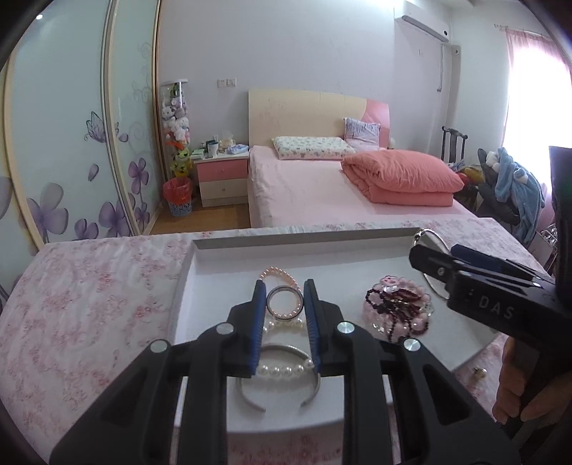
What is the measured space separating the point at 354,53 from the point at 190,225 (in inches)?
90.59

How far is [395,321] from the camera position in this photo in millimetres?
186

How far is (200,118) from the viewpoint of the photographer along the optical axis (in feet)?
5.723

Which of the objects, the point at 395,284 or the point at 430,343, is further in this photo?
the point at 395,284

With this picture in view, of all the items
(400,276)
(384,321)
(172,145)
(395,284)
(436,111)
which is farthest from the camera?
(436,111)

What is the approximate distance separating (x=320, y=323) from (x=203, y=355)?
0.148 ft

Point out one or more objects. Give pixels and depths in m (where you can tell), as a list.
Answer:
- air conditioner [423,23]
- pale headboard [307,114]: 1.849 m
- folded orange quilt [404,178]: 1.013 m
- made bed [304,193]: 1.168 m
- small ring [285,302]
- pink nightstand [222,178]: 1.769 m

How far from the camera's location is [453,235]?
13.49 inches

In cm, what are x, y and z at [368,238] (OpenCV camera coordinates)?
(11.5, 0.7, 28.8)

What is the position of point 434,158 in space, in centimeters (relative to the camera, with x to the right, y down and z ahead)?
(99.8, -49.9, 115.6)

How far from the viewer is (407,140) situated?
2238 mm

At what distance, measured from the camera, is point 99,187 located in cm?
89.5

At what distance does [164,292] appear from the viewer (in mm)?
220

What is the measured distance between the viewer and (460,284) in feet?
0.257

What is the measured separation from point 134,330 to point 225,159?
5.578 ft

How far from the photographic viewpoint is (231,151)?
5.693 ft

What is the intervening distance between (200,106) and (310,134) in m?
1.083

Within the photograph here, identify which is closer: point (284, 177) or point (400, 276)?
point (400, 276)
